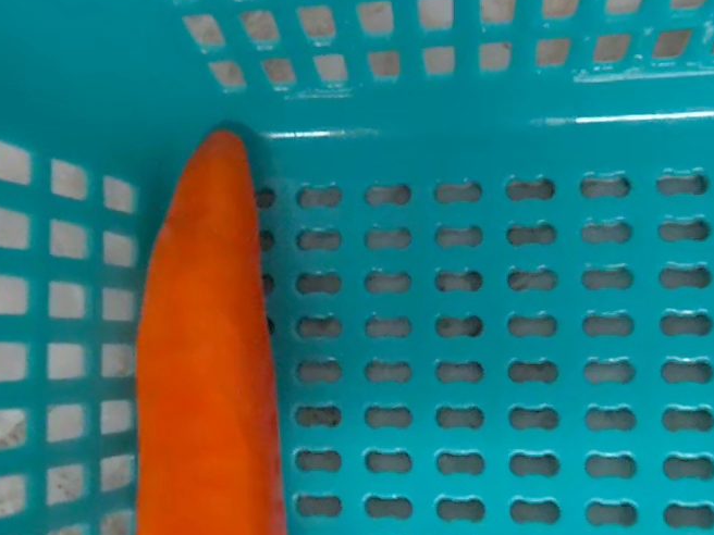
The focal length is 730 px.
Let me know whether pixel [53, 122] is farther from the camera than 32 cm. Return a boolean.

False

Which one's nearer, pixel [122, 168] or pixel [202, 9]?

Pixel [202, 9].

the depth at pixel [618, 201] in centimeters? No need to be exact.

15 cm.

How far is it from pixel [53, 122] over to pixel [202, 9] in centimeters? No need to be exact.

3 cm.

Pixel [69, 422] — depth in centimeters? No need to be exact.

14 cm.

what is distance of pixel [586, 397] to the camera
Give it in centimeters. No need to be exact.

15 cm.

what depth is pixel [162, 299] at
Give it in centimeters. No need to be exact.

15 cm.

